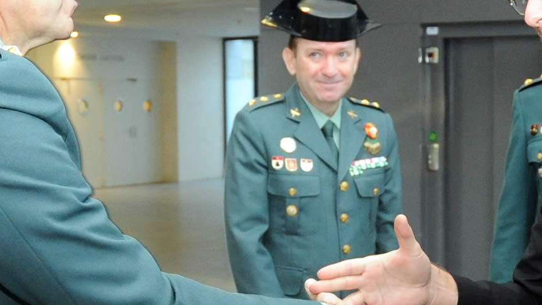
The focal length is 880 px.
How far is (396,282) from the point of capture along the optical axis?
1863mm

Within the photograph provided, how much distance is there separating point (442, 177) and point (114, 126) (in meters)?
11.0

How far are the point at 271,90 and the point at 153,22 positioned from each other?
846 cm

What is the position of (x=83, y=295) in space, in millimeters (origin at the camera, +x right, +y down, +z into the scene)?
(-250, 191, 1207)

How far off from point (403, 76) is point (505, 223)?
3622mm

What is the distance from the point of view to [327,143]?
3.28 meters

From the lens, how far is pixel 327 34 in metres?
3.24

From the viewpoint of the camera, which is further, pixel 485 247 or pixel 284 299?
pixel 485 247

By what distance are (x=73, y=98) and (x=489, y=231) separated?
1101 centimetres

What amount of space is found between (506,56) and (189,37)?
12.1 metres

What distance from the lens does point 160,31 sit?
656 inches

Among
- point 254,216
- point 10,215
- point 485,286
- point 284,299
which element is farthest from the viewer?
point 254,216

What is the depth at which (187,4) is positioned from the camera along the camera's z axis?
40.8 feet

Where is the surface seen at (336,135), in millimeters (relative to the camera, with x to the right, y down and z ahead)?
(254, -65, 3362)

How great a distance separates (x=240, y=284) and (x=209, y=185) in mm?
13757

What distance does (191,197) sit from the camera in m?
14.6

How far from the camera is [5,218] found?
1154mm

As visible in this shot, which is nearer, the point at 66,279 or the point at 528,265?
the point at 66,279

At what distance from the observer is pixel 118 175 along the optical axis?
16.9 meters

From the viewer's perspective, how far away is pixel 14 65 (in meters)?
1.20

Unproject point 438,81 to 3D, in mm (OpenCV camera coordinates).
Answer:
(1275, -537, 6560)

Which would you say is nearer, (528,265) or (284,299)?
(284,299)

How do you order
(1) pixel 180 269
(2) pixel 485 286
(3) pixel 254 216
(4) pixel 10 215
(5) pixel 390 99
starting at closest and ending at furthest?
(4) pixel 10 215 → (2) pixel 485 286 → (3) pixel 254 216 → (5) pixel 390 99 → (1) pixel 180 269
